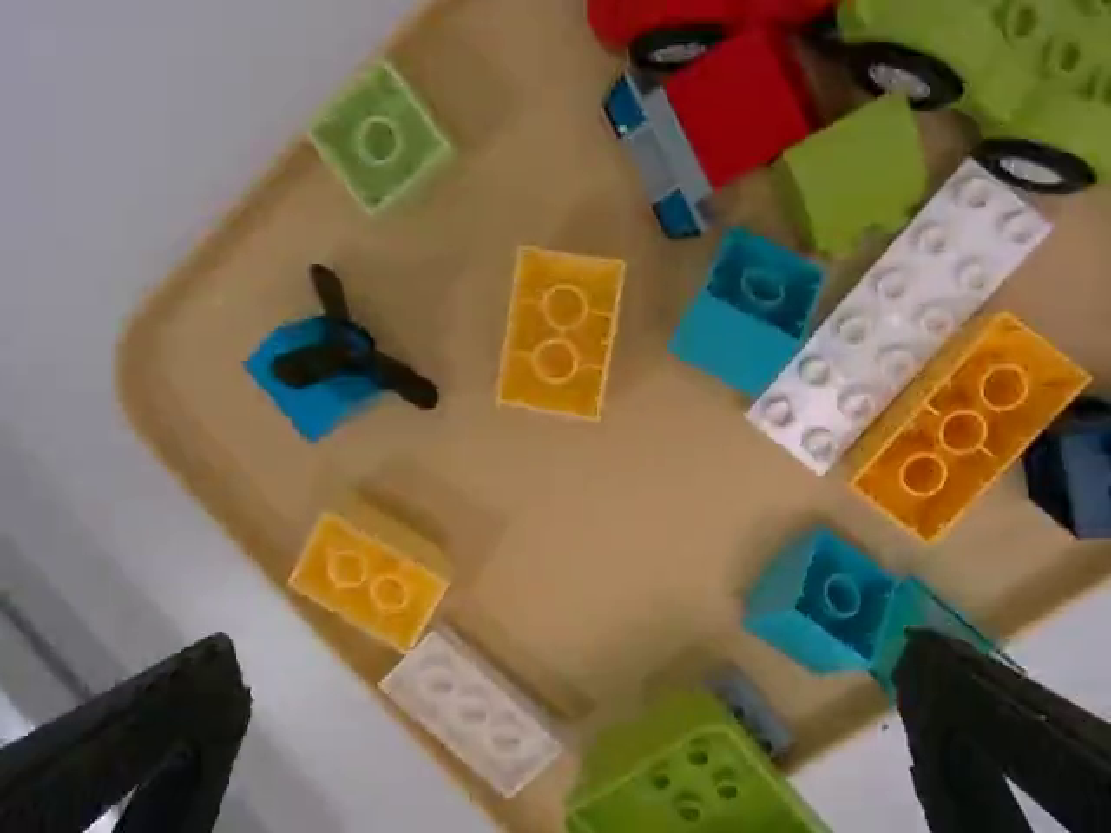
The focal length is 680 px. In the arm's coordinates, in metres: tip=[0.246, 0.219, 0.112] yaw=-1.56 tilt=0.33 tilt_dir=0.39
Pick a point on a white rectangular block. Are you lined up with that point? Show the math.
White rectangular block: at (471, 708)
Where the gripper would land: (625, 463)
Gap right in the picture ≈ -0.055 m
Gap up in the picture ≈ -0.092 m
Picture right, in the arm's axes = (cos(yaw), sin(yaw)) = (cos(-1.56), sin(-1.56)) = (0.011, -1.000)
Picture up, in the arm's axes = (-sin(yaw), cos(yaw)) = (1.000, 0.011)
Move = gap right · picture right + gap up · picture up = -0.055 · (0.011, -1.000) + (-0.092) · (1.000, 0.011) = (-0.093, 0.054) m
New position = tip + move = (0.246, 0.219) + (-0.093, 0.054) = (0.153, 0.273) m
Length of the move = √((-0.093)² + 0.054²) = 0.108 m
Lined up (within 0.02 m)? 0.108 ≥ 0.02, so no
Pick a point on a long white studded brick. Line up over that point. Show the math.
Long white studded brick: at (898, 311)
Where the gripper would land: (625, 463)
Gap right in the picture ≈ 0.083 m
Gap up in the picture ≈ 0.051 m
Picture right, in the arm's axes = (cos(yaw), sin(yaw)) = (cos(-1.56), sin(-1.56)) = (0.011, -1.000)
Picture up, in the arm's axes = (-sin(yaw), cos(yaw)) = (1.000, 0.011)
Move = gap right · picture right + gap up · picture up = 0.083 · (0.011, -1.000) + 0.051 · (1.000, 0.011) = (0.052, -0.082) m
New position = tip + move = (0.246, 0.219) + (0.052, -0.082) = (0.298, 0.137) m
Length of the move = √(0.052² + (-0.082)²) = 0.097 m
Lined up already (within 0.02 m)? 0.097 ≥ 0.02, so no
